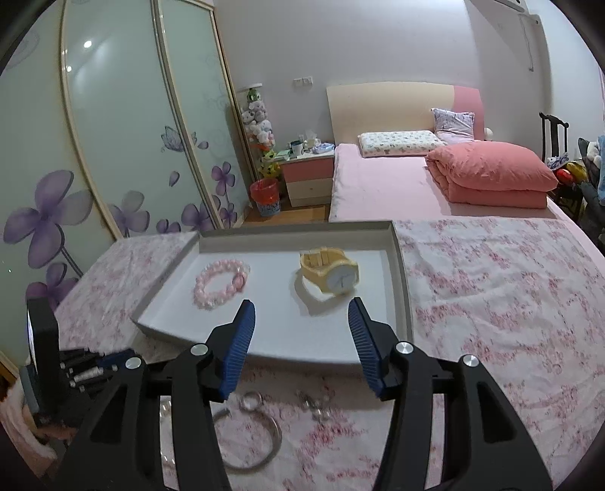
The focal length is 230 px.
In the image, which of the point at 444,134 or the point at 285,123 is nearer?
the point at 444,134

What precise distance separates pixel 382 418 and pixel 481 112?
245.3cm

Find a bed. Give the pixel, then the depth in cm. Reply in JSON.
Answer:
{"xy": [381, 185], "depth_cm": 119.1}

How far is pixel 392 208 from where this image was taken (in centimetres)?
99.2

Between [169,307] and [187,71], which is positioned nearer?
[169,307]

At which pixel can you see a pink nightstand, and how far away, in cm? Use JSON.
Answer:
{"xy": [307, 176], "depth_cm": 190.7}

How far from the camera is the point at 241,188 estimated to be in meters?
2.107

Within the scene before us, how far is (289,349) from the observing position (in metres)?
0.217

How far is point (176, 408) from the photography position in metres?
0.046

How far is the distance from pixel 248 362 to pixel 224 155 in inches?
76.29

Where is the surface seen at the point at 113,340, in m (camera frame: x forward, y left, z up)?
(0.248, 0.291, -0.147)

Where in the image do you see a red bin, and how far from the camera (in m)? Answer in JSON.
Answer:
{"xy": [266, 196], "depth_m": 1.976}

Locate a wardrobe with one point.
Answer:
(113, 125)

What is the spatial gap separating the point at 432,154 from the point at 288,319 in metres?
1.342

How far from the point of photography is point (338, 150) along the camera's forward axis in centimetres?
183.1

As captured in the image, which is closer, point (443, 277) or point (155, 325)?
point (443, 277)

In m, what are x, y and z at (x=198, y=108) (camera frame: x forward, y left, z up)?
(1.419, 0.784, 1.041)

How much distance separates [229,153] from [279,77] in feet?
2.813

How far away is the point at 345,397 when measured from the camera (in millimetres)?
166

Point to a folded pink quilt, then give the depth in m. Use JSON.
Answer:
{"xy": [491, 178], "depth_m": 0.762}

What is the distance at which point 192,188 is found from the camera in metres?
1.462

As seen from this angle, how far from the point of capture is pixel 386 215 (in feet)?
3.154

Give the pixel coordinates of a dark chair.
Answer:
[553, 132]
